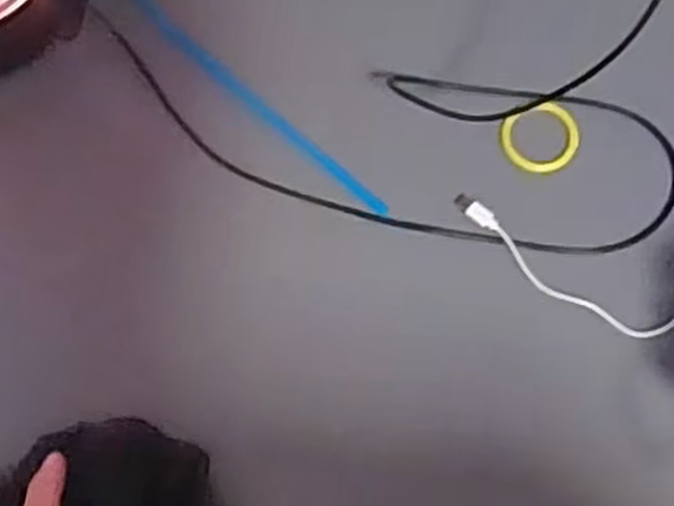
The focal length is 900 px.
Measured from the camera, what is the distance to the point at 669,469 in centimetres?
45.9

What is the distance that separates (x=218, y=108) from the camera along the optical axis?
0.518 metres

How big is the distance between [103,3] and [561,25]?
26.9cm

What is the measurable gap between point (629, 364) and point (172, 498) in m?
0.247

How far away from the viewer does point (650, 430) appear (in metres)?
0.466

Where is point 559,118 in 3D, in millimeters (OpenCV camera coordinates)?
(128, -77, 518)

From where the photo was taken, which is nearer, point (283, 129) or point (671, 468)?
point (671, 468)

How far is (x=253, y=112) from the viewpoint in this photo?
51.6 cm

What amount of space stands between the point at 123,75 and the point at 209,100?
5.2 centimetres

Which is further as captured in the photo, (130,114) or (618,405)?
(130,114)

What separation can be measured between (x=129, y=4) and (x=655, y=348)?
13.91 inches

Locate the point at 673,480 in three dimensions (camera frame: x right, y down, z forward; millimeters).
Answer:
(174, 118, 456)

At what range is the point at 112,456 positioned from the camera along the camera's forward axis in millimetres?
413

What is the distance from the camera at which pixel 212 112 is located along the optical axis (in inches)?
20.34

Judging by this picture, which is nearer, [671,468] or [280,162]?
[671,468]

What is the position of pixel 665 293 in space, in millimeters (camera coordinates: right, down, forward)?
(179, 22, 487)

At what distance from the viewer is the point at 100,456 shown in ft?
1.355

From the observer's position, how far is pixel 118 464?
0.410m

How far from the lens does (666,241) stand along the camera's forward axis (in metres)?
0.496

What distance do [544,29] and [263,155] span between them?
18.7 cm

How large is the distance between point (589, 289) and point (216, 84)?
0.785ft
